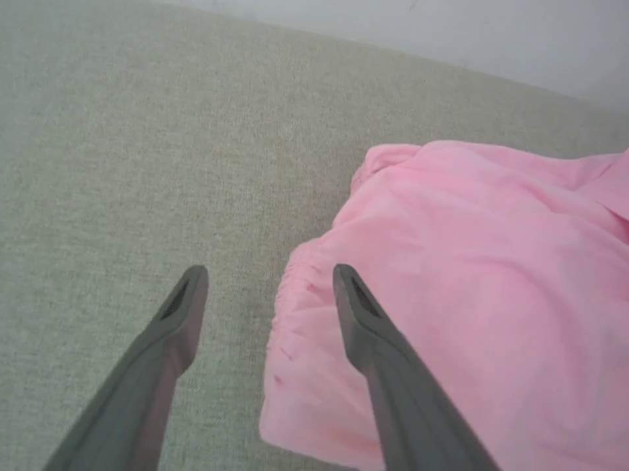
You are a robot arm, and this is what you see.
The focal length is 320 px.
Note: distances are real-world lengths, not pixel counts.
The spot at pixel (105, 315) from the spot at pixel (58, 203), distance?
0.075 m.
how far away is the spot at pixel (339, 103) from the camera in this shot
0.271 m.
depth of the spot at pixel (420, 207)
0.187 m.
